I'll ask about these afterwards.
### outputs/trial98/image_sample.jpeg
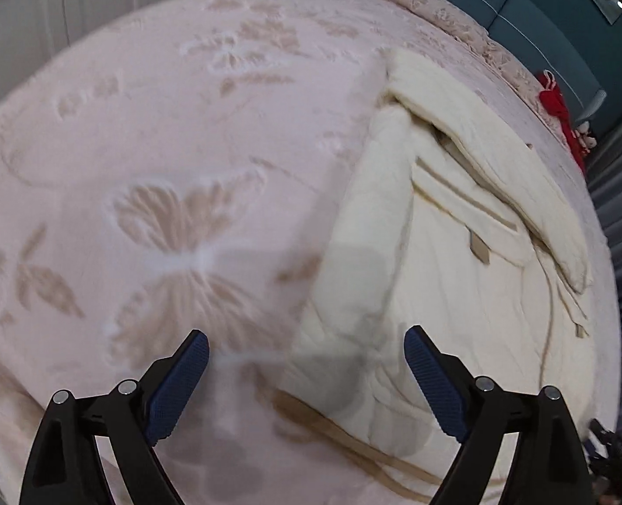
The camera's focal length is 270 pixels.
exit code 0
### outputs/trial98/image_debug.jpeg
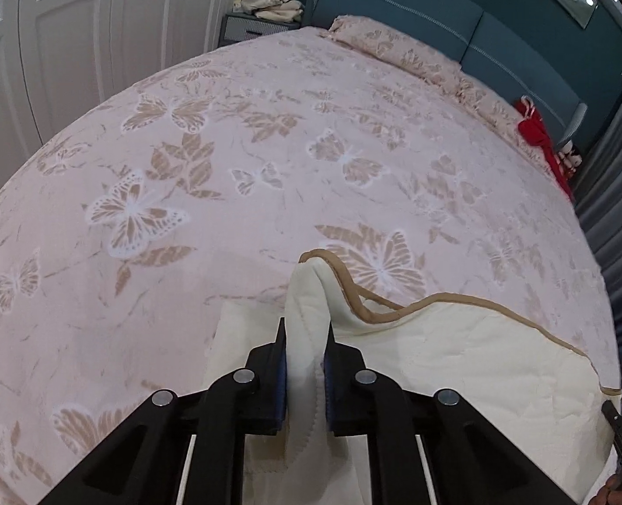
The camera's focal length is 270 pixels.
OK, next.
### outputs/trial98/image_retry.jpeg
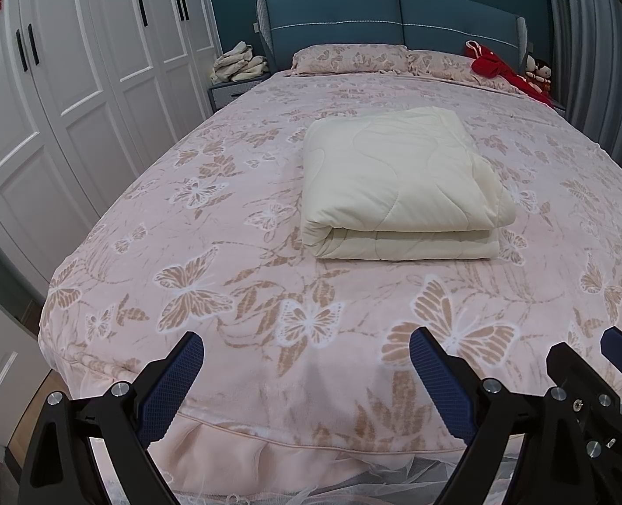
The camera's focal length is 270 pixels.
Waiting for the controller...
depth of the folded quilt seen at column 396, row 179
The camera is 0.267 meters from the folded quilt seen at column 396, row 179.
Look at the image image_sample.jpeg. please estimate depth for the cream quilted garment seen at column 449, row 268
I'd estimate 0.159 meters.
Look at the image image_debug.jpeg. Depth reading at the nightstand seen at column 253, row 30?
Roughly 1.154 meters.
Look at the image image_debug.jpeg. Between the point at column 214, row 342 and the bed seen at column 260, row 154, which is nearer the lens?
The point at column 214, row 342 is nearer.
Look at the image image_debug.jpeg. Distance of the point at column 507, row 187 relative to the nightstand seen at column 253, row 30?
Looks like 1.526 meters.
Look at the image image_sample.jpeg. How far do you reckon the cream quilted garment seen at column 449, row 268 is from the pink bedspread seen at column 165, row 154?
0.201 meters or so.
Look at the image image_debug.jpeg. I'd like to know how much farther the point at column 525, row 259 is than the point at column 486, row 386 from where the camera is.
The point at column 525, row 259 is 0.208 meters farther back.
